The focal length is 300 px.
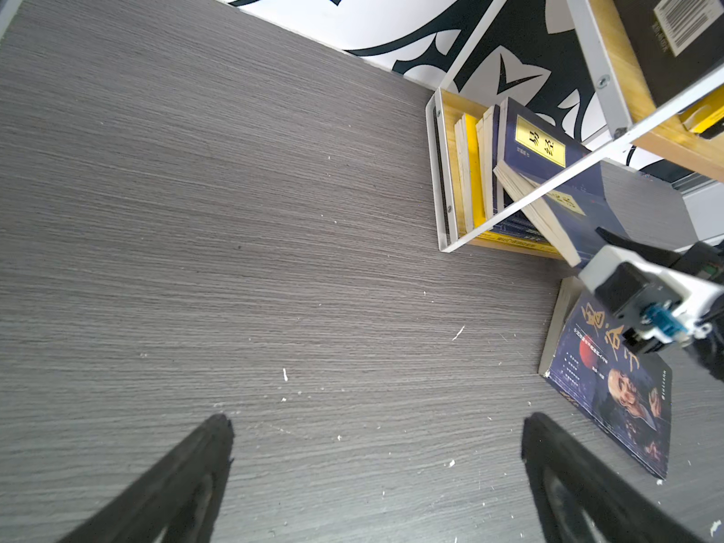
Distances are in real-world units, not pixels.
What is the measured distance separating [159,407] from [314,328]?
0.399 ft

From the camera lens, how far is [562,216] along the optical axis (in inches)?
11.26

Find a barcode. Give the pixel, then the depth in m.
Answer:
[682,23], 0.175 m

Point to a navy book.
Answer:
(508,146)

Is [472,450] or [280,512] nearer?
[280,512]

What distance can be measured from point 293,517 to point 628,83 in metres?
0.366

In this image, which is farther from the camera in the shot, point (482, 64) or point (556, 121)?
point (556, 121)

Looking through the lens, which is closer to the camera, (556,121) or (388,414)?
(388,414)

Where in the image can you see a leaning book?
[588, 221]

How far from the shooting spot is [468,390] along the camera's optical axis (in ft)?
1.035

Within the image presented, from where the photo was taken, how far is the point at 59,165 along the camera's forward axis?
0.245m

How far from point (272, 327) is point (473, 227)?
0.220m

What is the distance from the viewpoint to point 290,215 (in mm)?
301

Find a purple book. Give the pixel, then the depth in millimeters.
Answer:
(611,385), 378 millimeters

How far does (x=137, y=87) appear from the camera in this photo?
0.284m

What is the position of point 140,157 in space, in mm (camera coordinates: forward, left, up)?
(268, 190, 92)

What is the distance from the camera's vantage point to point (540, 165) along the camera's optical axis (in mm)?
337

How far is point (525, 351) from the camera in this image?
362 millimetres

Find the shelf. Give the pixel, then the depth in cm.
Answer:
(444, 164), 35.6 cm

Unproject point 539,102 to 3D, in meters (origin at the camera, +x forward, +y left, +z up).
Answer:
(0.501, -0.306, 0.272)

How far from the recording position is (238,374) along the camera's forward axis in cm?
24.8

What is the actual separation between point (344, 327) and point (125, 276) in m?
0.177
